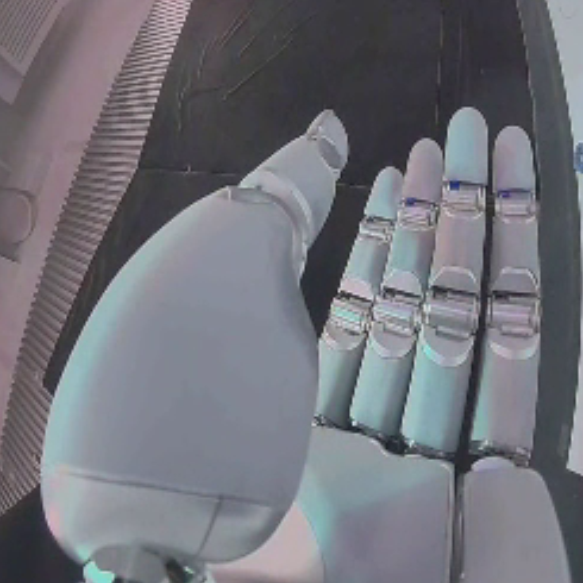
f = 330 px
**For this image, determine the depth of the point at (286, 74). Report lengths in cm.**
88.7

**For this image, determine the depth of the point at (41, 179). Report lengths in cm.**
132.4

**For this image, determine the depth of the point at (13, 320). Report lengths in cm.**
120.9

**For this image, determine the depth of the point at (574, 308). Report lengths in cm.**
20.0

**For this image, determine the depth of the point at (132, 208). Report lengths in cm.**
103.7

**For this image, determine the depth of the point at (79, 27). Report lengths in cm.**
137.6

